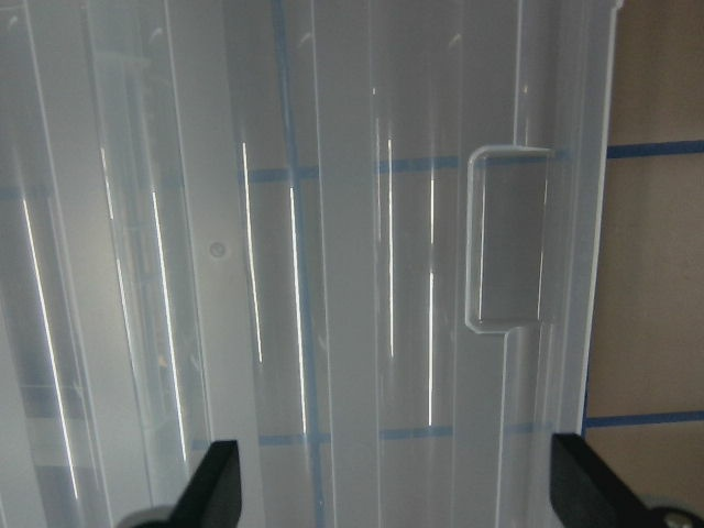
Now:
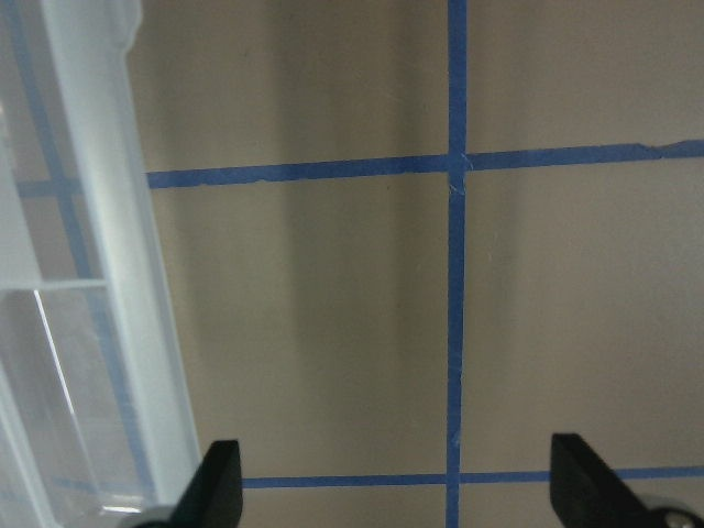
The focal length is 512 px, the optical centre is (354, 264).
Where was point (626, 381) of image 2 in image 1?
out of view
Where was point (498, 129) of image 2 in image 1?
[624, 128]
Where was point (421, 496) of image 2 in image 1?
hidden
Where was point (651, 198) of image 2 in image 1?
out of view
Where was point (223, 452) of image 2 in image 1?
on the gripper
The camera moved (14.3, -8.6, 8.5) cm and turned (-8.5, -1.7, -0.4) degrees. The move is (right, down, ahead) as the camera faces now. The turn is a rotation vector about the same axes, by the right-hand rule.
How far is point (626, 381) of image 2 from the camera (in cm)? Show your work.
Same point in image 1: out of view, so can't triangulate
Depth ≈ 35.0 cm
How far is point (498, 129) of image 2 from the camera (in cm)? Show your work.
Same point in image 1: (624, 128)
Lens distortion: small
Corrected for the turn = (624, 128) rotated by (8.5, 1.7, 0.4) degrees = (660, 42)
Disparity in x = 660 − 498 = 162 px
Pixels from centre = 660 − 354 = 306 px
Depth = (focal length × move right − pixels from centre × move ahead) / disparity = (512 × 14.3 − 306 × 8.5) / 162 = (7321.6 − 2601) / 162 = 4720.6 / 162 = 29.1 cm
